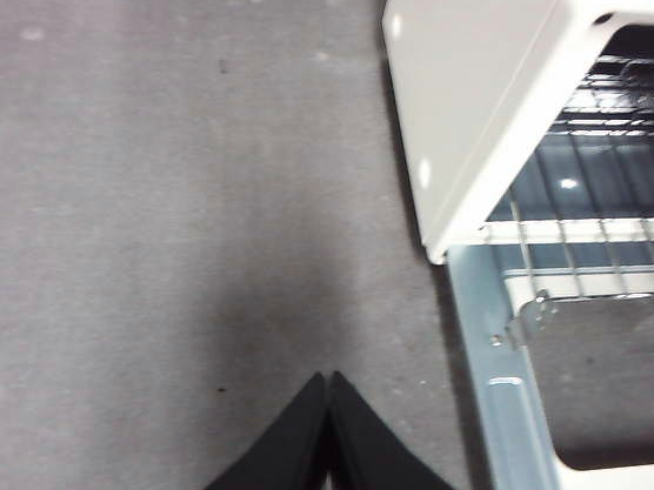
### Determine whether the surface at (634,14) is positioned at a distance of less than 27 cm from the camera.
yes

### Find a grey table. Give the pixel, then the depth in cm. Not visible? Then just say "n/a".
(121,210), 34.8 cm

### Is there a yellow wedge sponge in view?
no

